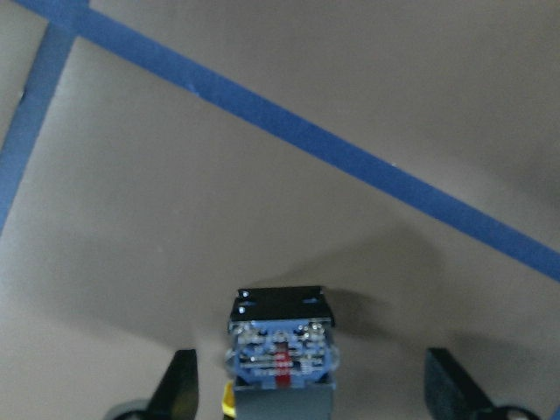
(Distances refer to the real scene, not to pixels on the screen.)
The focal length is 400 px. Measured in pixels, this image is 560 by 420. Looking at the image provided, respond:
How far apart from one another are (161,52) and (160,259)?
76mm

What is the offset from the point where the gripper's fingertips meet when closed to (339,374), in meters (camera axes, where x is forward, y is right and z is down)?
(0.006, 0.011, 0.009)

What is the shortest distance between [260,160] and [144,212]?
0.048 metres

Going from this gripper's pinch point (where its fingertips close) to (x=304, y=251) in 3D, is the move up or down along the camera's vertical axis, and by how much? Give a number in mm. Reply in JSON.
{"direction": "up", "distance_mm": 42}

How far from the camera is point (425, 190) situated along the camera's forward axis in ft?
0.499

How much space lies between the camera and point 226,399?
0.155 meters

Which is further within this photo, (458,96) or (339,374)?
(339,374)

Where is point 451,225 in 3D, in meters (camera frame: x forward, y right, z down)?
(0.155, 0.064, 0.006)

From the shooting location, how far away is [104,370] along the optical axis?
165 mm

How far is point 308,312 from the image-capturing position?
13.7 centimetres

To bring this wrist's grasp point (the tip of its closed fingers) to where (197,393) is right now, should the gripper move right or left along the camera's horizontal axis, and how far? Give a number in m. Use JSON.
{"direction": "left", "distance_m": 0.042}

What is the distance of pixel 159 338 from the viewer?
0.163 meters

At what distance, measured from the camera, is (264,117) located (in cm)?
14.6

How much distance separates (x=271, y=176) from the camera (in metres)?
0.150

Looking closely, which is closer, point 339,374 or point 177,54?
point 177,54

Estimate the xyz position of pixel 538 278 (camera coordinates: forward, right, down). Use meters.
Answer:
(0.160, 0.101, 0.027)

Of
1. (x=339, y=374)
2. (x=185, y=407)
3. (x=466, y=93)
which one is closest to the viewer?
(x=185, y=407)

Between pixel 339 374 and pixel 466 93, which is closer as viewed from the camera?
pixel 466 93

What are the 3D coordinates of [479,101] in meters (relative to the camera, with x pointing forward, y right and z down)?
(0.146, 0.071, -0.039)

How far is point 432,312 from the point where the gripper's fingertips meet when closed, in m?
0.051

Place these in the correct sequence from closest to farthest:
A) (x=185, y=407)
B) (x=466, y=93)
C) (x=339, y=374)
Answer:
(x=185, y=407) < (x=466, y=93) < (x=339, y=374)

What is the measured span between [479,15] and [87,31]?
0.137 meters

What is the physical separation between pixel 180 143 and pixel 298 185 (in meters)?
0.046

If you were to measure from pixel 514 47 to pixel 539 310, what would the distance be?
10.2 cm

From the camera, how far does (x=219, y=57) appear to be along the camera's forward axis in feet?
0.467

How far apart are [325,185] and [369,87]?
0.127 ft

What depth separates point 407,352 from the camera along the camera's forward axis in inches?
6.51
